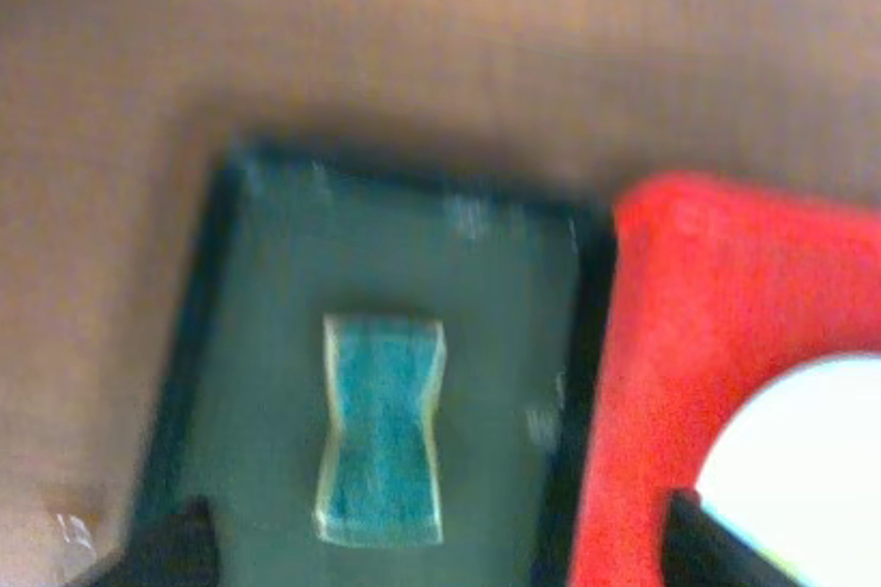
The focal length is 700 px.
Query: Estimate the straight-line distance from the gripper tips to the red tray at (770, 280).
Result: about 32.2 centimeters
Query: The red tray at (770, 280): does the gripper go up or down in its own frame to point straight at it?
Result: down
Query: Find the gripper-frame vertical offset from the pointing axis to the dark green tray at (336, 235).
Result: down 5.9 centimeters
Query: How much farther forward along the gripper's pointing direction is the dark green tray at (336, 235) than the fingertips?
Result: about 25.0 centimeters
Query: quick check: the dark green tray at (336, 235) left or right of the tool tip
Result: left
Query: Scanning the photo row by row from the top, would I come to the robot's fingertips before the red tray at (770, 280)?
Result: no
